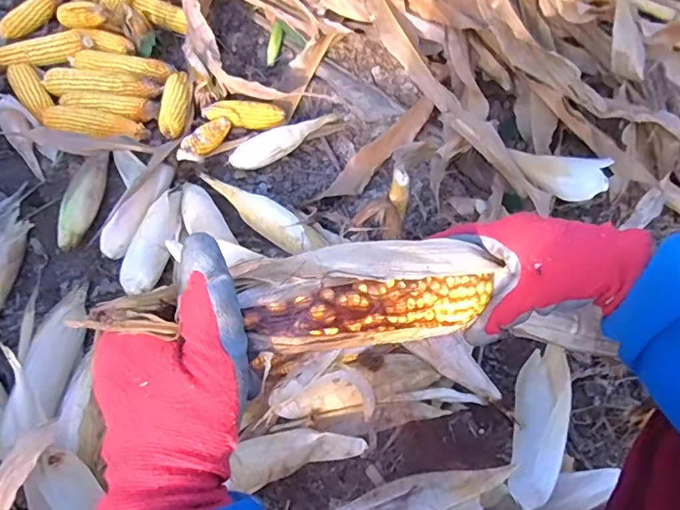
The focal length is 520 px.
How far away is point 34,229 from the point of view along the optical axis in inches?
38.44

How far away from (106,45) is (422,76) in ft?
2.424

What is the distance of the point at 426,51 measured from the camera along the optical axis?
1.101 m

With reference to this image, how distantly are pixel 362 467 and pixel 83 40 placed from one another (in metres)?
1.099

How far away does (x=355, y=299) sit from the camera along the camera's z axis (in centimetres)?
28.8

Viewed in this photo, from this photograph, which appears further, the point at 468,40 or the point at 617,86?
the point at 468,40

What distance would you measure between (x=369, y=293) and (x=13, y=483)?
445mm

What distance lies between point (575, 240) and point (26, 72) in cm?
125.0

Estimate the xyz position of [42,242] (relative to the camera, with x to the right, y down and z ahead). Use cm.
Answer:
(-55.2, -2.3, 96.4)

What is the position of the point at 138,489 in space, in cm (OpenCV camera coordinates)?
(-8.6, 10.0, 22.2)

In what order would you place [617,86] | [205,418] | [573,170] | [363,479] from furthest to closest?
[617,86] → [573,170] → [363,479] → [205,418]

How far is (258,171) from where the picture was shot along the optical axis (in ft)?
3.449

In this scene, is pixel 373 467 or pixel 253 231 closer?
pixel 373 467

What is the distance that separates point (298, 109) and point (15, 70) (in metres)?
0.651

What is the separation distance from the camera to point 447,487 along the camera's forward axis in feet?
2.301

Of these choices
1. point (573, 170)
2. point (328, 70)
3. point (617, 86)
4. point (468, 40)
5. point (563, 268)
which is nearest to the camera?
point (563, 268)

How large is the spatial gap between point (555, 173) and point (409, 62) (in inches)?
14.38

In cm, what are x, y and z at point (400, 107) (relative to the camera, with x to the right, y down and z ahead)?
(12.6, -30.8, 108.4)

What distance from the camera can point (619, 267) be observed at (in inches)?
13.63

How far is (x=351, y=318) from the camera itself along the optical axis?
287 millimetres

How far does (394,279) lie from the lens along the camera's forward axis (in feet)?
1.021

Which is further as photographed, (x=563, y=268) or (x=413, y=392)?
(x=413, y=392)

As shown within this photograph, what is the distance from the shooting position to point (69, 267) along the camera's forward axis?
936 mm
